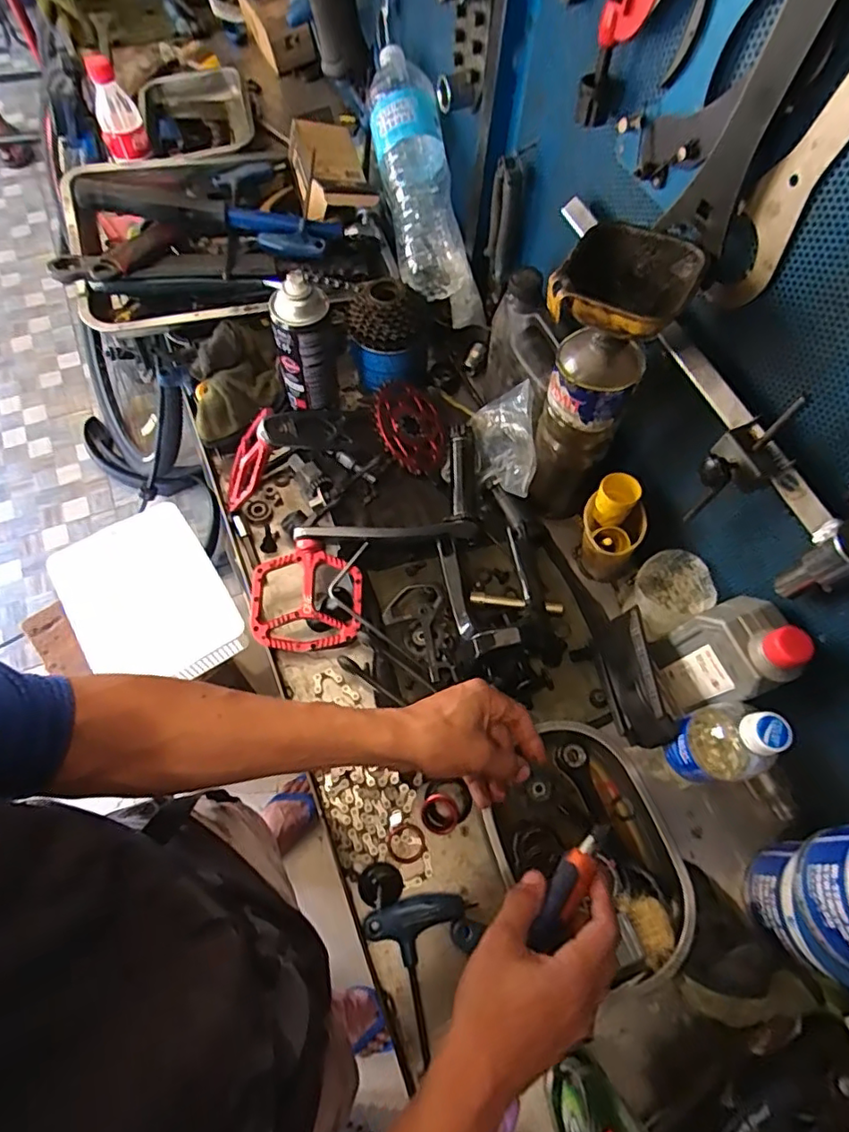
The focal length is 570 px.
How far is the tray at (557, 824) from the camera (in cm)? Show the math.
Endpoints: (513, 788), (688, 956)
Actual span: about 22.5 cm
Span in pixels = sqrt((688 - 513)^2 + (956 - 788)^2) = 243 px
Depth = focal length * actual span / span in pixels = 570 * 22.5 / 243 = 52.8 cm
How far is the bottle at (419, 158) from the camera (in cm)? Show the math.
Endpoints: (388, 44), (440, 301)
Actual span: about 33.6 cm
Span in pixels = sqrt((440 - 388)^2 + (301 - 44)^2) = 262 px
Depth = focal length * actual span / span in pixels = 570 * 33.6 / 262 = 73.1 cm
